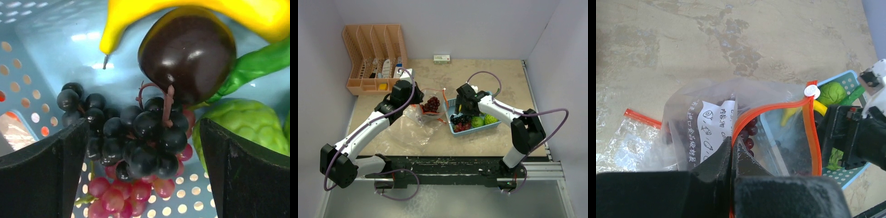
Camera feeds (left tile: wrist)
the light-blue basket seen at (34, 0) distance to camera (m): 0.131
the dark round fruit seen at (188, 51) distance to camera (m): 0.124
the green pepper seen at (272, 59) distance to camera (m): 0.124
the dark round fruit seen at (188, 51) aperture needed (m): 0.057
